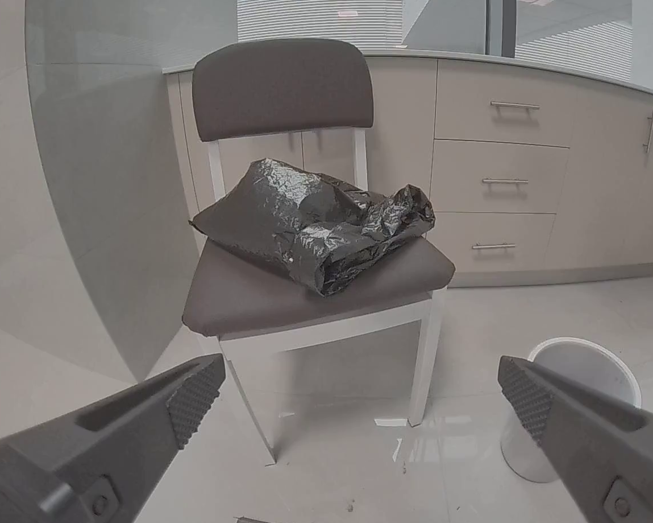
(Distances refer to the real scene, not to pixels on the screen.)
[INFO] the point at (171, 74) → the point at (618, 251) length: 170 centimeters
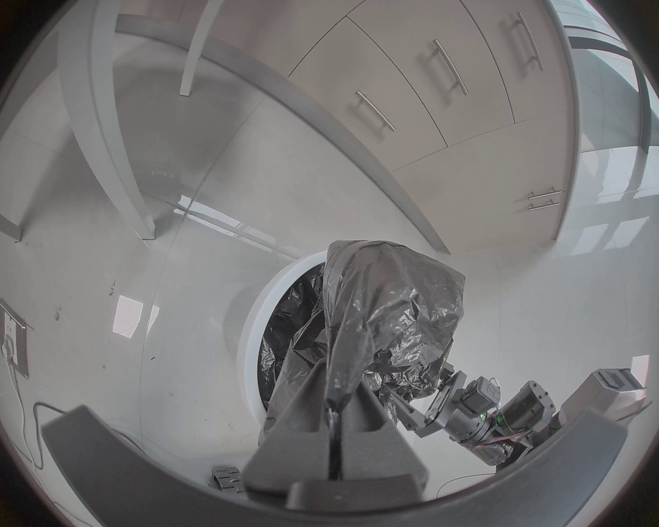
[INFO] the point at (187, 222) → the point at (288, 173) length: 28 centimeters
